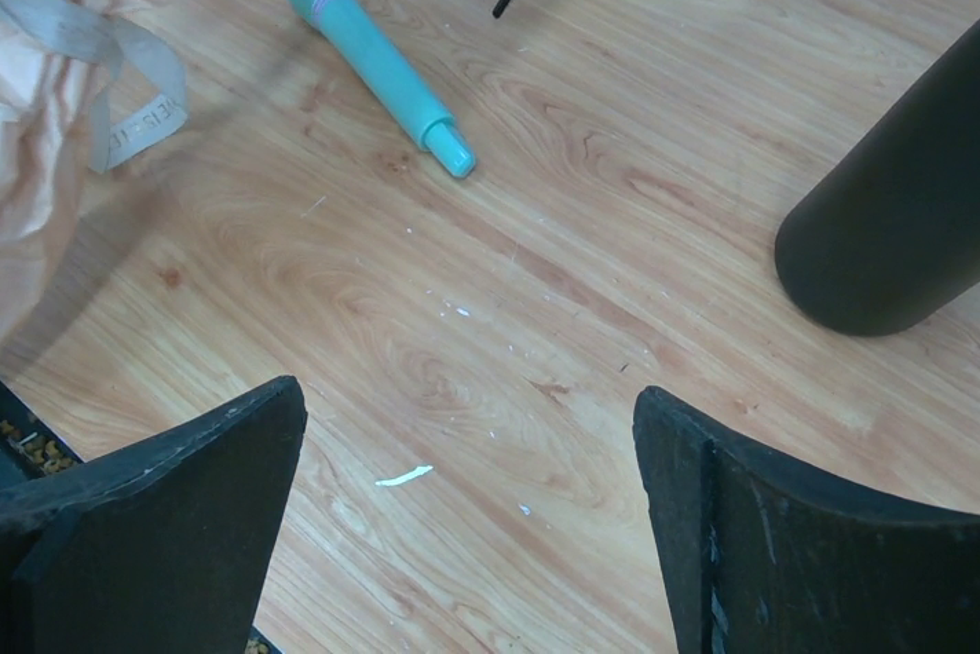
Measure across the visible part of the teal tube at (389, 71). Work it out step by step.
Actual size ≈ 3.2 cm
Edges: (370, 89), (404, 59)
Apparent size = √((404 - 370)² + (89 - 59)²) = 45 px
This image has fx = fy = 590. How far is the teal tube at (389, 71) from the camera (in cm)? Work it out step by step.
Distance = focal length · actual size / apparent size = 590 · 3.2 / 45 = 42.0 cm
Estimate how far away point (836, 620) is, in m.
0.062
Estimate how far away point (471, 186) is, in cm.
40.9
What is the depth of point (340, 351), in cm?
37.1
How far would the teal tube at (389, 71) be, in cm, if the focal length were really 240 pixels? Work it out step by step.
Distance = focal length · actual size / apparent size = 240 · 3.2 / 45 = 17.1 cm
